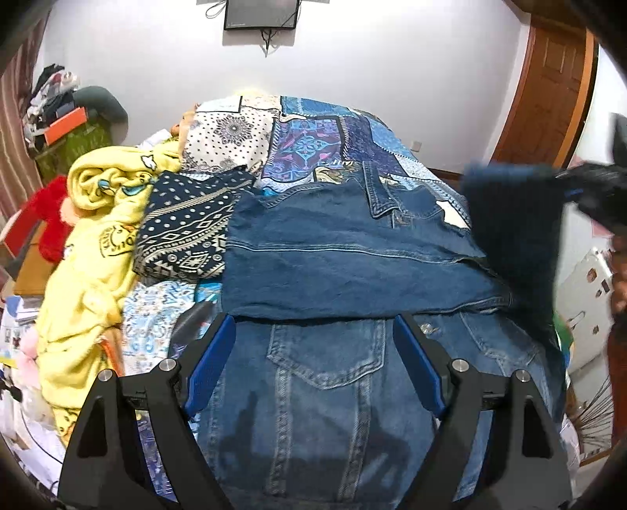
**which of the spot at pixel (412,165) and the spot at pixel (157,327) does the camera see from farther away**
spot at pixel (412,165)

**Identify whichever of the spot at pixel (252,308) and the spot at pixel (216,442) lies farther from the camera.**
spot at pixel (252,308)

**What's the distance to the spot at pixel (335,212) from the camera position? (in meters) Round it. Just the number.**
0.37

